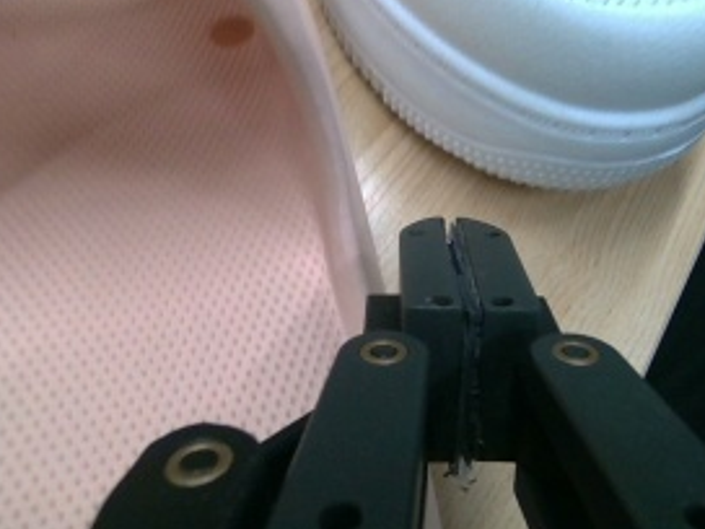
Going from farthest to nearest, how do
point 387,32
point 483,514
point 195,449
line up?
point 387,32 > point 483,514 > point 195,449

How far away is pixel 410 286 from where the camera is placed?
0.085 metres

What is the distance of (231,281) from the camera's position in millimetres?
134

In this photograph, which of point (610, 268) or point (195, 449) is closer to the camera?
point (195, 449)

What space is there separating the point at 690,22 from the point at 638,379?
7.8 centimetres

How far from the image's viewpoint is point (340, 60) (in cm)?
16.4

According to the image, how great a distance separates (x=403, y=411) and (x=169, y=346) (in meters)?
0.078

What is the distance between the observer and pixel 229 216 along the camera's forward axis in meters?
0.140

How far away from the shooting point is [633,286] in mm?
140

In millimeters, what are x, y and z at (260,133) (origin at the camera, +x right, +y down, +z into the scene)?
(-23, -33, 147)

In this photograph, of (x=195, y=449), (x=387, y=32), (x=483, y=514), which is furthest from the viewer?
(x=387, y=32)

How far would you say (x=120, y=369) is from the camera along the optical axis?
124 millimetres

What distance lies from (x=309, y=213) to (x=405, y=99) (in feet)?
0.127

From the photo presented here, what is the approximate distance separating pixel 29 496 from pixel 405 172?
0.109 m

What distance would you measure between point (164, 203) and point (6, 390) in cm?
5.1

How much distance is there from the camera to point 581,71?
0.109 metres

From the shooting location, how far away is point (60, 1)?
147mm

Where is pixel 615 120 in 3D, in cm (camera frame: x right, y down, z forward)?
(5.6, -3.0, 11.4)

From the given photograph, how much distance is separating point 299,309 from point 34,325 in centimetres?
5.6

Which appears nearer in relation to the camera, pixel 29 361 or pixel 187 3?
pixel 29 361

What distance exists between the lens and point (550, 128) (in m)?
0.119

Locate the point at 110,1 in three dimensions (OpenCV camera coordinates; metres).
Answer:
(-0.060, -0.066, 0.148)
